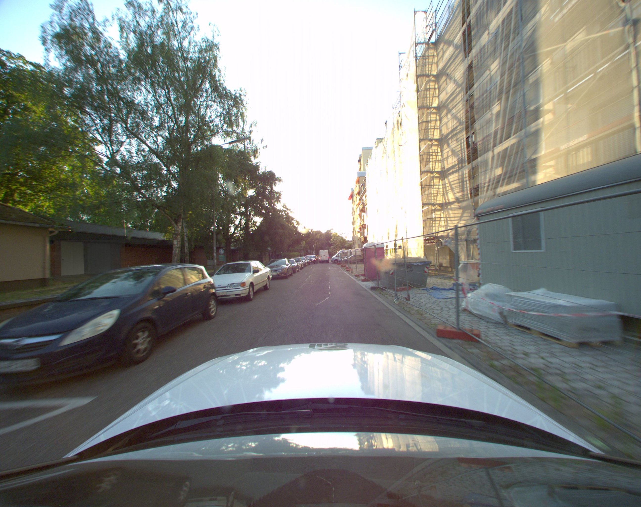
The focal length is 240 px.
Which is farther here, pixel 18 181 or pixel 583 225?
pixel 18 181

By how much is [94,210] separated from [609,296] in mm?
15235

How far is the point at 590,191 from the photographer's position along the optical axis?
3.95 meters

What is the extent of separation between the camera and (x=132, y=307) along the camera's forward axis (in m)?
3.60

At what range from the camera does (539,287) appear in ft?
15.9

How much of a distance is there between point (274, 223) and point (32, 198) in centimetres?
1915

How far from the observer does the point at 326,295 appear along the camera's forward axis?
9.05 meters

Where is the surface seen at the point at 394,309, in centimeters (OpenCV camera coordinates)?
(202, 162, 692)

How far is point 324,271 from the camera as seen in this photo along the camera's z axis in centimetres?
2306

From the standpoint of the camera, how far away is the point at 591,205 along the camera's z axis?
3945mm

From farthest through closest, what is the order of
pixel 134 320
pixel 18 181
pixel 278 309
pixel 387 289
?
1. pixel 18 181
2. pixel 387 289
3. pixel 278 309
4. pixel 134 320

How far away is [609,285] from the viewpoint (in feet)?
12.4

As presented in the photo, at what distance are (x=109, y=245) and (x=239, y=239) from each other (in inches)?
489

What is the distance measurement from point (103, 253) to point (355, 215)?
5229 centimetres

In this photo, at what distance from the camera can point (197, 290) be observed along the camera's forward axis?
17.7ft

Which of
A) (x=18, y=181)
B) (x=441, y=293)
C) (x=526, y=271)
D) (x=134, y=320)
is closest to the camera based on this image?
(x=134, y=320)

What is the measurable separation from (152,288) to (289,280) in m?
11.1

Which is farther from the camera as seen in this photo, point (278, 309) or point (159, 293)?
point (278, 309)

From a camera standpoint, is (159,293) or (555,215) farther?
(555,215)

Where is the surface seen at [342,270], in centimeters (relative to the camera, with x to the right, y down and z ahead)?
(186, 192, 2485)

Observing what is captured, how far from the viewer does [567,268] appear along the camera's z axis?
4.38m

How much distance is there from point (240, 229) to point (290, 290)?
17481mm

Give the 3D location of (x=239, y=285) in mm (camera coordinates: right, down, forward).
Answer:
(-2918, 1133, 8207)
